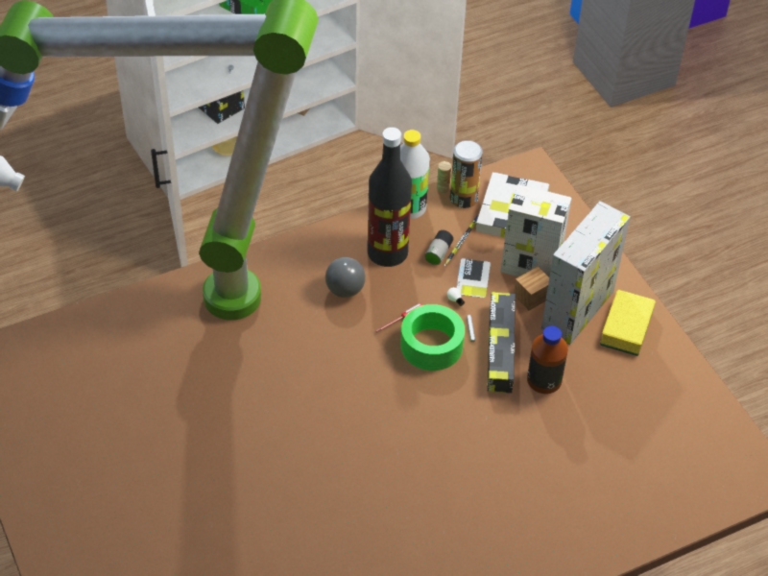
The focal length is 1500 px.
What is the distance between the camera and the can at [466, 174]? Answer in feet. -> 9.1
Estimate the camera's range to the ball at [345, 277]. Answer in feet. -> 8.7
The pen at [462, 240] or the spot at [406, 529], farther from camera? -> pen at [462, 240]
Distance from camera to the spot at [388, 214]: does it exceed 11 ft? Write 1 for yes and 0 for no. -> 0
Determine whether the box at [585, 271] is located at a distance greater than 10 ft from the camera. Write 1 for yes and 0 for no. -> 0
What distance separates the spot at [379, 245] from the camera? Answer in feet. -> 8.9
